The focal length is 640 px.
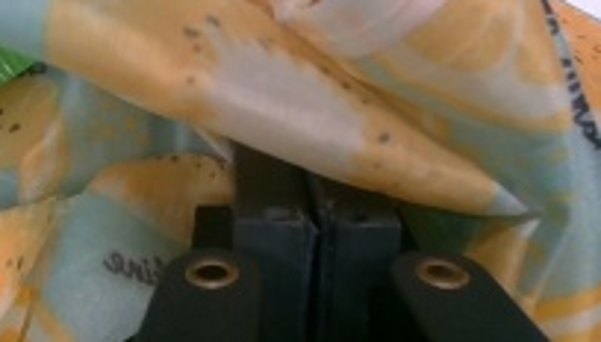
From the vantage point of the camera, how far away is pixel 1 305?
76mm

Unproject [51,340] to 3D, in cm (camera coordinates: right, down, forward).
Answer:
(-2.9, 2.0, 7.4)

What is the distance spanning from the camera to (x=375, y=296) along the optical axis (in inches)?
2.92

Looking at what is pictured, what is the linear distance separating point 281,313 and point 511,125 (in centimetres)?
3.4

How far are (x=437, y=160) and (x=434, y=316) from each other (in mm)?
22

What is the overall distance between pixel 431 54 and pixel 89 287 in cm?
4.8

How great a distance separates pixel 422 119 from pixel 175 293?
3.6 cm

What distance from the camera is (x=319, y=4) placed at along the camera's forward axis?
77mm

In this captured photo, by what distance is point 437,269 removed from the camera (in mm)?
73

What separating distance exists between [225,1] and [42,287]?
4.2 centimetres

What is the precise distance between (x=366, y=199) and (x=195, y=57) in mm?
27

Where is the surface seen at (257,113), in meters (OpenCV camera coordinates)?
(-0.005, -0.007, 0.078)

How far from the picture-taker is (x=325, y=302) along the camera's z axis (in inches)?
3.03

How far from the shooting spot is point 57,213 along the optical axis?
8.1cm

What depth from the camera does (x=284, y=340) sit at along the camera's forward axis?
76mm

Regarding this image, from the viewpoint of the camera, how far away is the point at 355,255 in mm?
75

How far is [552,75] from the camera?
0.245ft

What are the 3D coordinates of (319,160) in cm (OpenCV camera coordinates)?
(0.2, -0.1, 8.0)
